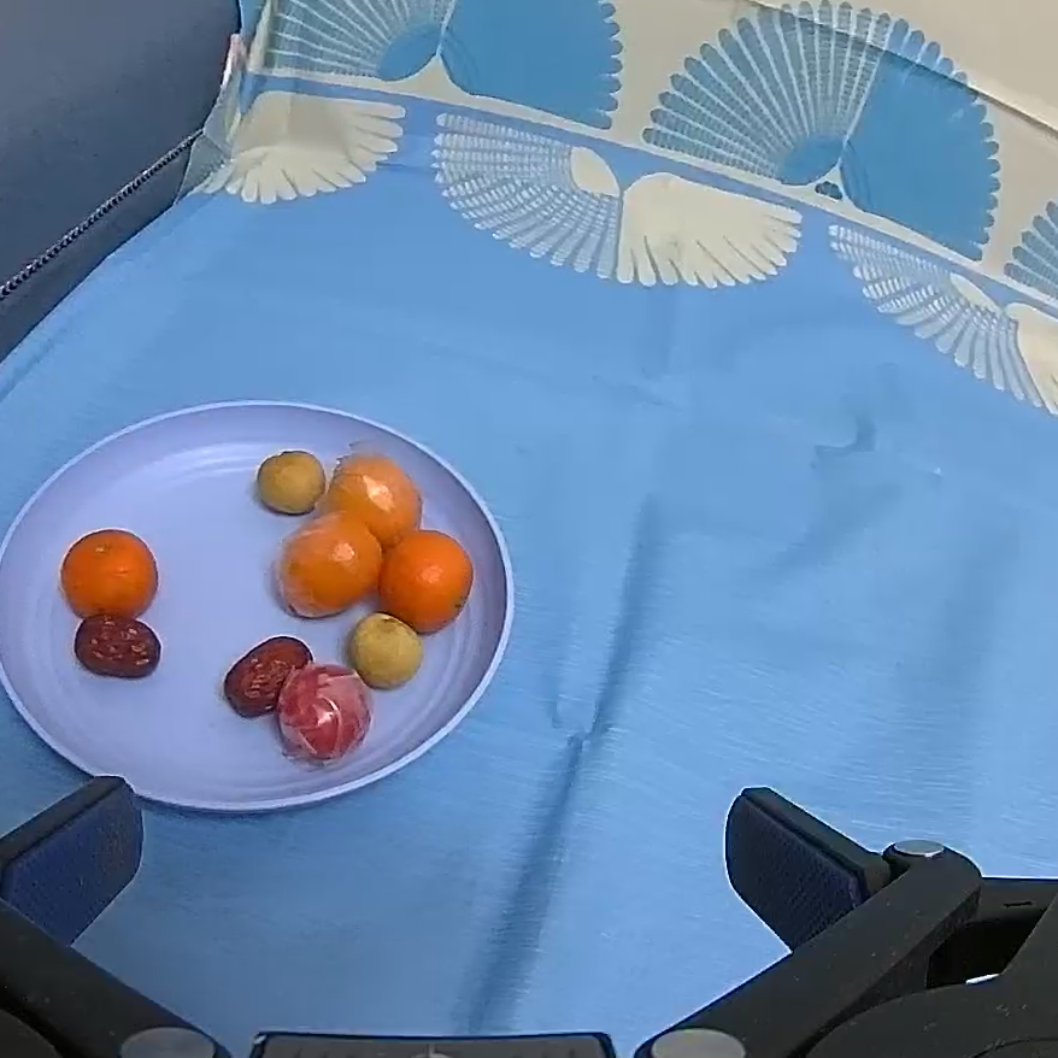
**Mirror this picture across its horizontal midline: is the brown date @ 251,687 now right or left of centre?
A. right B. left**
B

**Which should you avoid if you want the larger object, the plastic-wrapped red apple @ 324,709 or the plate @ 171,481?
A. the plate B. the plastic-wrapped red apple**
B

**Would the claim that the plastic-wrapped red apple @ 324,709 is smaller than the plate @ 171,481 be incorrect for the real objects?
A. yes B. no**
B

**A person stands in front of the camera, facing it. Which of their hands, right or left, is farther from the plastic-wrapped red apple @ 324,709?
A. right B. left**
B

